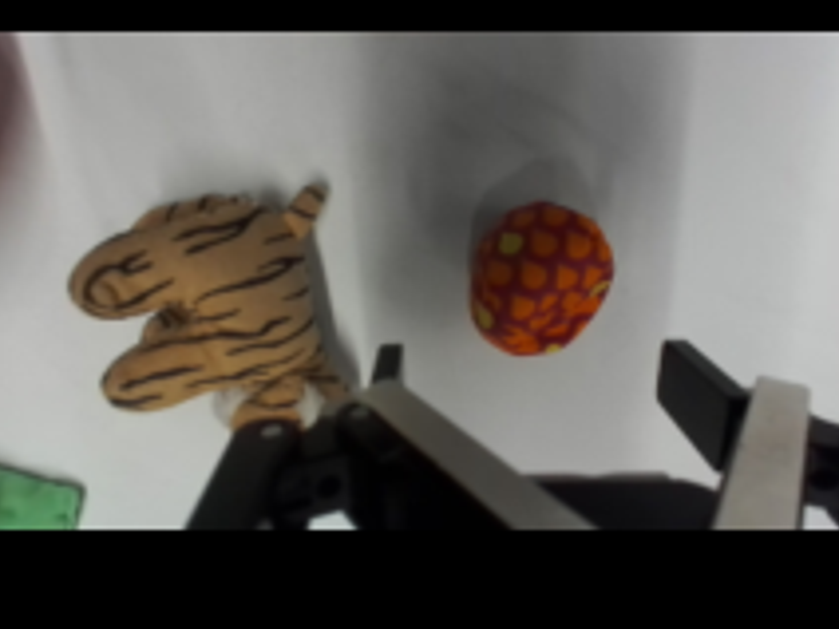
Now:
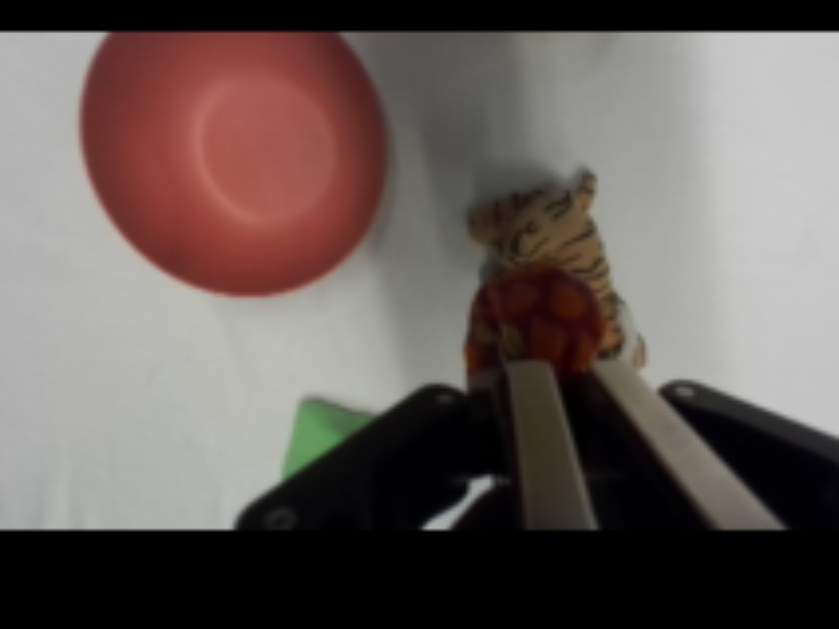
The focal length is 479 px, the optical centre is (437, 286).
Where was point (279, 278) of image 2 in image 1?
out of view
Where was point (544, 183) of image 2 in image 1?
[261, 189]
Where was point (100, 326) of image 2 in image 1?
out of view
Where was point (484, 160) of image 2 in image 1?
[172, 140]
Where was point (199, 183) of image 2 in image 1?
out of view
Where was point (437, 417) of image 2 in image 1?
on the gripper
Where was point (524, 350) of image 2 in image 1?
moved
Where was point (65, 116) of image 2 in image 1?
out of view
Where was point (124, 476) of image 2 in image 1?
out of view
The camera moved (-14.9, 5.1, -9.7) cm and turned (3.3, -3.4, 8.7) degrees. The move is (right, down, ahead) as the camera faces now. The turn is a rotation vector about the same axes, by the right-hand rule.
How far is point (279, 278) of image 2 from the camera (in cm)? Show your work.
In image 1: out of view, so can't triangulate
Depth ≈ 30.0 cm
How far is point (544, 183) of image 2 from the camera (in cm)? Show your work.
In image 1: (261, 189)
Lens distortion: small
Corrected for the turn = (261, 189) rotated by (-3.3, 3.4, -8.7) degrees = (284, 244)
Shift in x = 284 - 544 = -260 px
Pixels from centre = 284 - 437 = -153 px
Depth = (focal length * move right - pixels from centre * move ahead) / shift = (479 * (-14.9) - (-153) * (-9.7)) / (-260) = (-7137.1 - 1484.1) / (-260) = -8621.2 / (-260) = 33.2 cm
